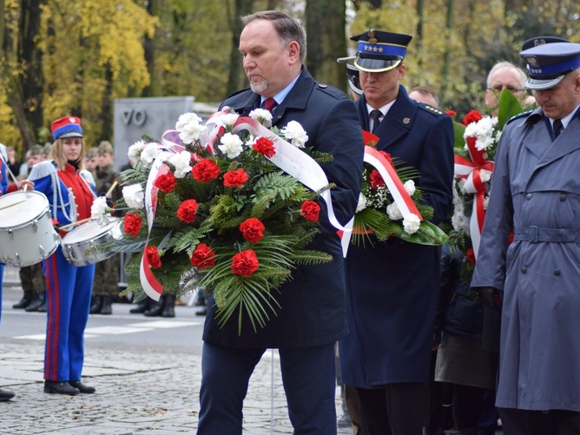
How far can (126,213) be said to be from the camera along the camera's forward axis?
8117 millimetres

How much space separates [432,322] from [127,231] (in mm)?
3252

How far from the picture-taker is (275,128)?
7899 mm

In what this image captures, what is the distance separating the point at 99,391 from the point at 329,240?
7.91 m

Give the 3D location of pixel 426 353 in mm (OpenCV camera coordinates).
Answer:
(735, 733, 10526)

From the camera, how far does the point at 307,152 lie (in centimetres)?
791

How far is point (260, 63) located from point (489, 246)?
2248 mm

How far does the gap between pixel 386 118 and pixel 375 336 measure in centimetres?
125

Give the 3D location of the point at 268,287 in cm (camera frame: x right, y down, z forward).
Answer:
(-8, 27, 748)

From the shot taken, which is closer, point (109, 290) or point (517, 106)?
point (517, 106)

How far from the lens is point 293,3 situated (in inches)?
2466

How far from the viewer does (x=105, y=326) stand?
26.8 meters

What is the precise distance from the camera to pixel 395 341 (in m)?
10.5

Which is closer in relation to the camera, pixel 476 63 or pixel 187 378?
pixel 187 378

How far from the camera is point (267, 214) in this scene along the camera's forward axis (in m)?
7.60

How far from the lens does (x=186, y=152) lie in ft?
25.4

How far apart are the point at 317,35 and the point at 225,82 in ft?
118

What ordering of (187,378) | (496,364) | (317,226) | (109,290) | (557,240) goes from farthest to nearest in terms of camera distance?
(109,290) > (187,378) > (496,364) > (557,240) > (317,226)

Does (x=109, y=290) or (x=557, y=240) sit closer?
(x=557, y=240)

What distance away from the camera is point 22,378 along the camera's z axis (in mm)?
16585

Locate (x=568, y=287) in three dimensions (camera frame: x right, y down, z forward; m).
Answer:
(1.31, 0.33, 9.25)

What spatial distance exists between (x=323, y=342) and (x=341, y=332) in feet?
0.68

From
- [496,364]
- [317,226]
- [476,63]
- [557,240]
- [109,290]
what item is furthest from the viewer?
[476,63]
